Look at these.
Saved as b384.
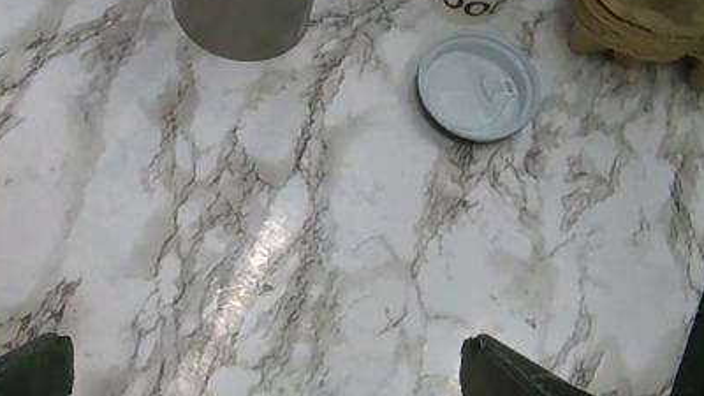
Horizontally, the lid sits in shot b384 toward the right.
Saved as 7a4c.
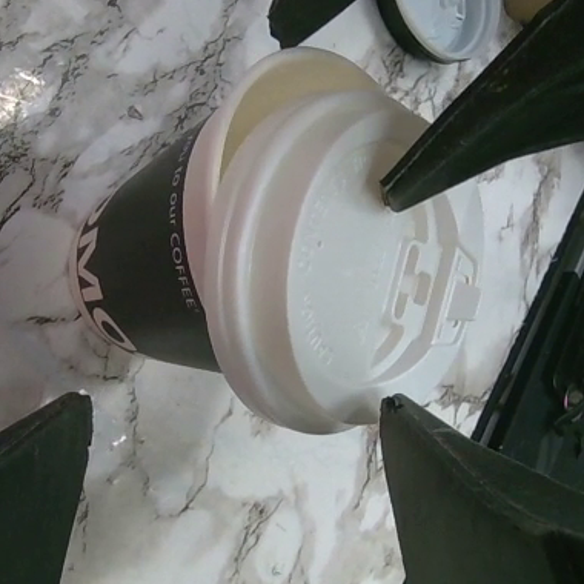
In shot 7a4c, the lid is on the right.
